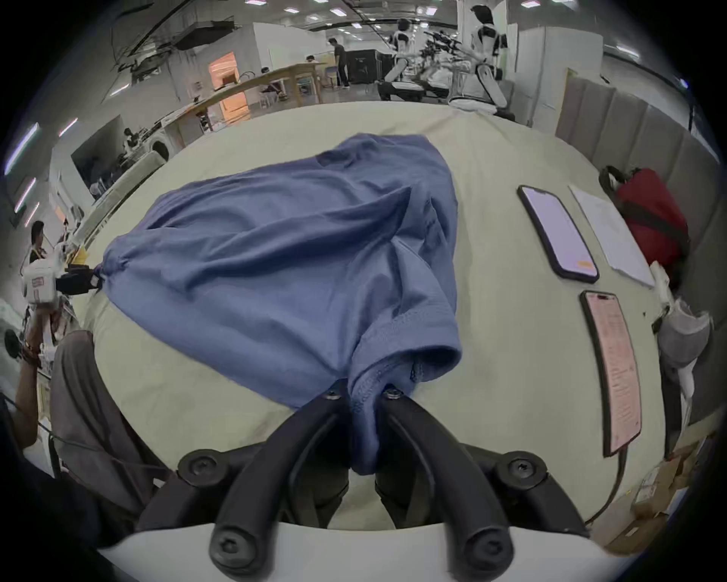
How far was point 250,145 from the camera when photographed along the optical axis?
431 millimetres

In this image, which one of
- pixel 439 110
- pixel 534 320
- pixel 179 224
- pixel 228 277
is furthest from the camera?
pixel 439 110

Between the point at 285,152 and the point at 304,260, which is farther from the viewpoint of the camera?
the point at 285,152

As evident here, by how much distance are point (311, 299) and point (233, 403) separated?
98 mm

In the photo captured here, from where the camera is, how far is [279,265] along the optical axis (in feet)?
0.564

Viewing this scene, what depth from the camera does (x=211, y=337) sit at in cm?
13.8

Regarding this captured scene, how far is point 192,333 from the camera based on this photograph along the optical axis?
5.47 inches

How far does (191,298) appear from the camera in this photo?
0.159 meters

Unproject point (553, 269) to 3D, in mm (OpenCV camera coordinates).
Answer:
(194, -23, 163)

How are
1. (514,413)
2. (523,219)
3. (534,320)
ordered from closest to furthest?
(514,413), (534,320), (523,219)

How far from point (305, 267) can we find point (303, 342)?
6.5 cm

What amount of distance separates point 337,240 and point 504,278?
0.149m

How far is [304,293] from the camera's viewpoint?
0.157m

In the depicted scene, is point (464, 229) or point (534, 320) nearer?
point (534, 320)

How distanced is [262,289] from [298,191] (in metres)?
0.129

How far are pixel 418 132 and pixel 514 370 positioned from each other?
457 millimetres

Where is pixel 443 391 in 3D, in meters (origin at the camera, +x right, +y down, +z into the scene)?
(0.050, 0.063, 0.120)

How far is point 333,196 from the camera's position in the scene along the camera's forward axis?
21.1 cm

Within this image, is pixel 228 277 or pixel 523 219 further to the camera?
pixel 523 219

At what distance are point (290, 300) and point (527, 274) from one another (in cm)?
20.9

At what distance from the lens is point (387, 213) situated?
0.578 ft

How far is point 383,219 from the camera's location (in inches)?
6.97

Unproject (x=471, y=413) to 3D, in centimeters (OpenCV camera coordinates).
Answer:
(6.8, 7.7, 11.0)
